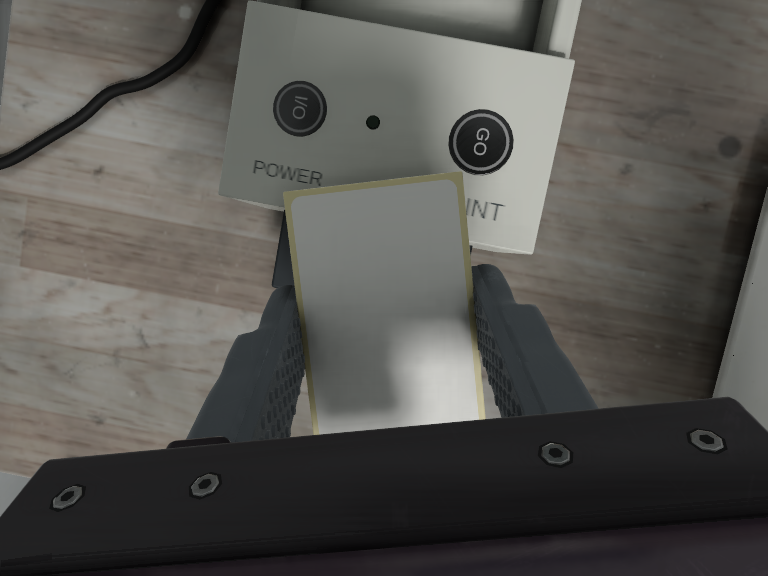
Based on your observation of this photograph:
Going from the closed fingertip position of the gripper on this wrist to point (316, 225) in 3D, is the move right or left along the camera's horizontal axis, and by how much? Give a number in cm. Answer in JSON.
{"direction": "left", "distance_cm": 2.1}

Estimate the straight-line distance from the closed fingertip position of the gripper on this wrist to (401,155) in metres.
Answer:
0.066

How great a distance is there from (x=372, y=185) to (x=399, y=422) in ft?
0.239

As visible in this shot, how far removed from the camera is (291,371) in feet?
0.438

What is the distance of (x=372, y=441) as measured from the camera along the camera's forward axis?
0.074 m

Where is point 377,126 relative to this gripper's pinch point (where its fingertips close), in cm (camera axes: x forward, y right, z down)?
(3.0, -0.4, -6.9)

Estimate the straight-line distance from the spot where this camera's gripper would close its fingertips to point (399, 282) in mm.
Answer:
19

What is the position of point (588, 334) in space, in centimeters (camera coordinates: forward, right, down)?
(27.6, 11.7, 2.7)

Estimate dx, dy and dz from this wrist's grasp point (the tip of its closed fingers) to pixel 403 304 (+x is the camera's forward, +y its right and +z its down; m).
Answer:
(-0.018, 0.005, 0.001)

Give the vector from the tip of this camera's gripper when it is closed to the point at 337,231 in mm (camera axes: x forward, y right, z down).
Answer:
(-19, -15, -21)

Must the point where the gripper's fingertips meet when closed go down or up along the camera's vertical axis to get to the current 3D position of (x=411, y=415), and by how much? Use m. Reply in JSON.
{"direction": "down", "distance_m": 0.035}

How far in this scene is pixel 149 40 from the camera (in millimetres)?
270

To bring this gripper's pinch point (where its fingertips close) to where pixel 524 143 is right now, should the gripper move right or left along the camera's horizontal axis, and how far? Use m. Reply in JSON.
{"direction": "right", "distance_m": 0.055}

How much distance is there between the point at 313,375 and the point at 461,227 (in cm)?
6.4

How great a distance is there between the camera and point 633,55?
0.859 feet

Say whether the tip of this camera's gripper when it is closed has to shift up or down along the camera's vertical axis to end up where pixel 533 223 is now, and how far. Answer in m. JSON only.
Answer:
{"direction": "up", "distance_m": 0.030}

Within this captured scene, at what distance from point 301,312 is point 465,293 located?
0.165 feet

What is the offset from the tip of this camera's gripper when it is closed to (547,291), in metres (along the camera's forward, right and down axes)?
(0.111, 0.092, -0.002)

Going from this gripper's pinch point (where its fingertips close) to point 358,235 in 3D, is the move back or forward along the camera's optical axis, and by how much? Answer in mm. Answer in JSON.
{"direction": "back", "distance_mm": 19}

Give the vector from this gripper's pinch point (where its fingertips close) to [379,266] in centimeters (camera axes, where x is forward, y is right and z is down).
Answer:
(-1.8, -0.2, -1.1)
